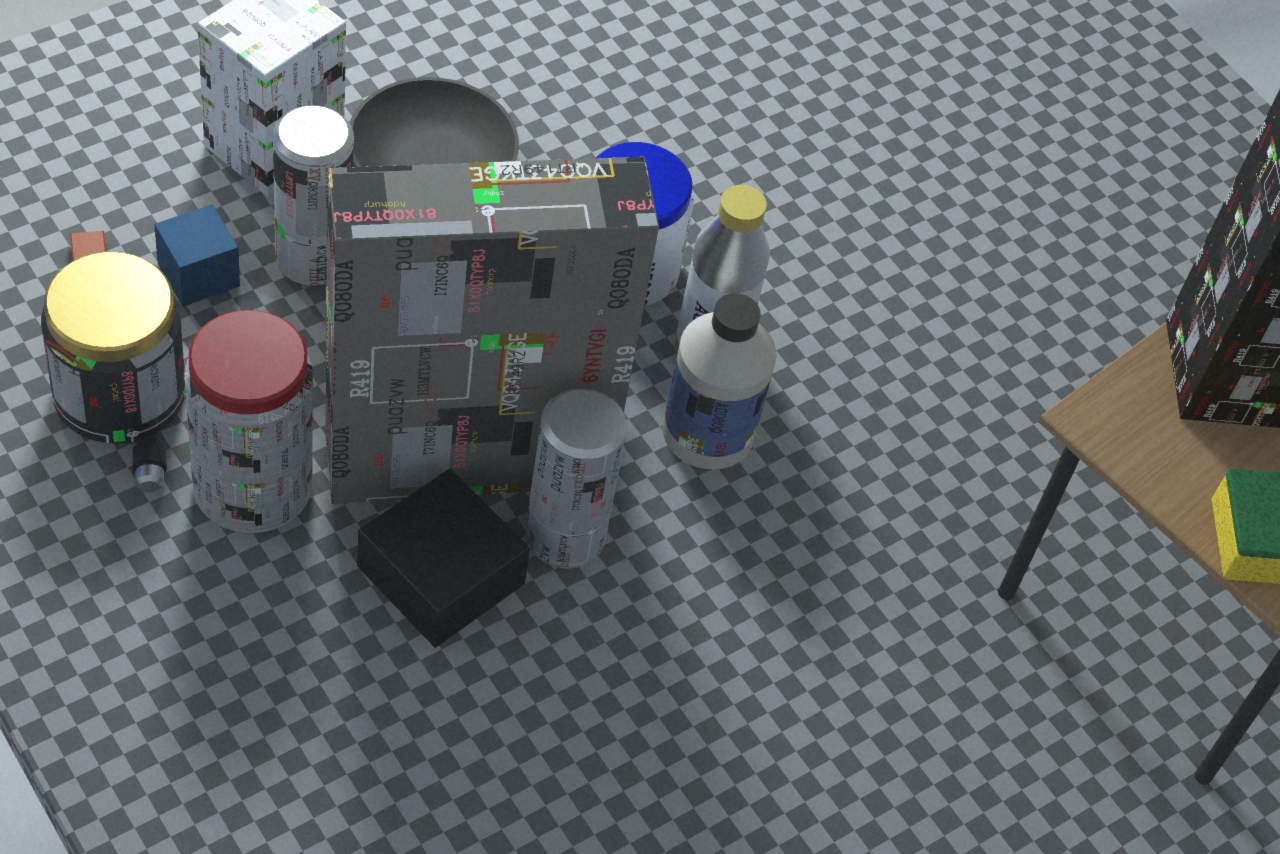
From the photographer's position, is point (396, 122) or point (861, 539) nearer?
point (861, 539)

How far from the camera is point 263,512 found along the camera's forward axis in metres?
1.456

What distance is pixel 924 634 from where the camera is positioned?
4.907 ft

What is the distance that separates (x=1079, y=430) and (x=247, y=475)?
1.675 ft

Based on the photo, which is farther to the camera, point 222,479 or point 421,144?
point 421,144

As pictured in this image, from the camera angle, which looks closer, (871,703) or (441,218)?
(441,218)

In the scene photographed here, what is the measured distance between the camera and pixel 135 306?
1.446 metres

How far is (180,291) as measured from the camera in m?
1.568

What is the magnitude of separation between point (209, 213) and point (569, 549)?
1.163 ft

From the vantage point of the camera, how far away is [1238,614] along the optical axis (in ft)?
5.033

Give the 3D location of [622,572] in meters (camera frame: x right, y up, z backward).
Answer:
(-0.011, -0.095, -1.496)

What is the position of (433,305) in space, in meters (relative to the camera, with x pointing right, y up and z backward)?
(-0.122, 0.072, -1.344)

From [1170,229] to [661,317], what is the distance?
0.408 m

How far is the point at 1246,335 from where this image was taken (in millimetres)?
1308

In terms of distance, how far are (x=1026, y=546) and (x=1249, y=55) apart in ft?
5.973

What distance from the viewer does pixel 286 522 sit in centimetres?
147.9

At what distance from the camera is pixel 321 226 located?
5.080 feet
